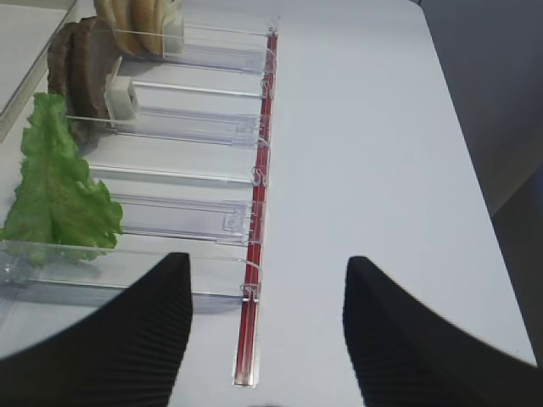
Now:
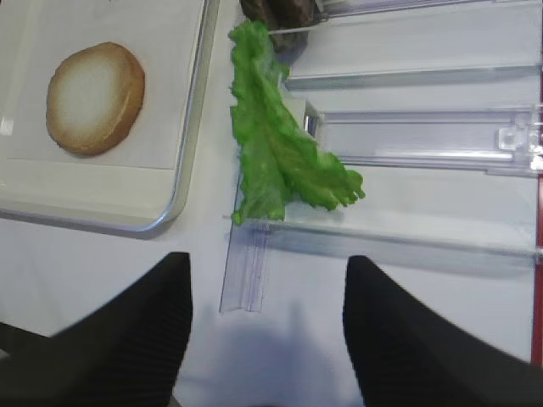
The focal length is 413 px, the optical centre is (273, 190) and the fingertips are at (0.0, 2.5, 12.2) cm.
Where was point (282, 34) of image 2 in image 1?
[78, 122]
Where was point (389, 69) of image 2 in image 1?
[156, 171]
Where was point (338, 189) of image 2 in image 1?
[101, 234]
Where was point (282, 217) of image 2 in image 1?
[41, 266]
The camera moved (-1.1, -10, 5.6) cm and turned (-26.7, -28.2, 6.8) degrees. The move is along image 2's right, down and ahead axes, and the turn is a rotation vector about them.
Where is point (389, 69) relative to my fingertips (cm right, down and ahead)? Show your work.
In image 1: (156, 171)
Lens distortion: small
Corrected for the turn = (156, 171) rotated by (26.7, 28.2, -6.8) degrees = (351, -40)
Parallax in y = -40 - 69 = -109 px
Pixels from centre = -40 - 190 = -230 px
Depth = (focal length · move down - pixels from centre · move ahead) / parallax = (413 · (-10) - (-230) · 5.6) / (-109) = (-4130 - (-1288)) / (-109) = -2842 / (-109) = 26.1 cm
Right of the camera = (x - centre x) · depth / focal length = (389 - 273) · 26.1 / 413 = 7.3 cm
Down from the camera = (y - centre y) · depth / focal length = (69 - 190) · 26.1 / 413 = -7.6 cm
From the fingertips = (right, down, depth) - fingertips = (7.3, -7.6, 26.1) - (0.0, 2.5, 12.2) = (7.3, -10.1, 13.9) cm
Between the fingers? no
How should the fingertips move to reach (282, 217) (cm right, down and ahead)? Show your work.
In image 1: (41, 266)
Lens distortion: small
Corrected for the turn = (41, 266) rotated by (26.7, 28.2, -6.8) degrees = (264, 82)
Parallax in y = 82 - 217 = -135 px
Pixels from centre = 82 - 190 = -108 px
Depth = (focal length · move down - pixels from centre · move ahead) / parallax = (413 · (-10) - (-108) · 5.6) / (-135) = (-4130 - (-604.8)) / (-135) = -3525.2 / (-135) = 26.1 cm
Right of the camera = (x - centre x) · depth / focal length = (282 - 273) · 26.1 / 413 = 0.6 cm
Down from the camera = (y - centre y) · depth / focal length = (217 - 190) · 26.1 / 413 = 1.7 cm
From the fingertips = (right, down, depth) - fingertips = (0.6, 1.7, 26.1) - (0.0, 2.5, 12.2) = (0.6, -0.8, 13.9) cm
Between the fingers? no
